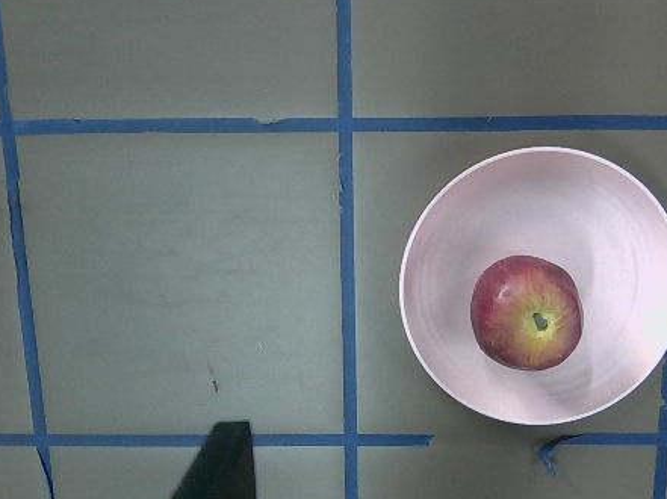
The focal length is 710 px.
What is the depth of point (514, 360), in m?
0.449
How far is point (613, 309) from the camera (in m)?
0.509
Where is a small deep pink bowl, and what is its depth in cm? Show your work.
Pixel: (563, 207)
Edges: (542, 147), (542, 424)
Size in pixels = 424 − 147 = 277 px
True size ≈ 19.5 cm
Distance = focal length × true size / size in pixels = 710 × 19.5 / 277 = 50.0 cm
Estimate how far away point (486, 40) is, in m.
0.479
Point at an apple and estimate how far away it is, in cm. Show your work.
Pixel: (527, 310)
Edges: (526, 256), (526, 369)
Size in pixels = 369 − 256 = 113 px
True size ≈ 7.3 cm
Distance = focal length × true size / size in pixels = 710 × 7.3 / 113 = 45.9 cm
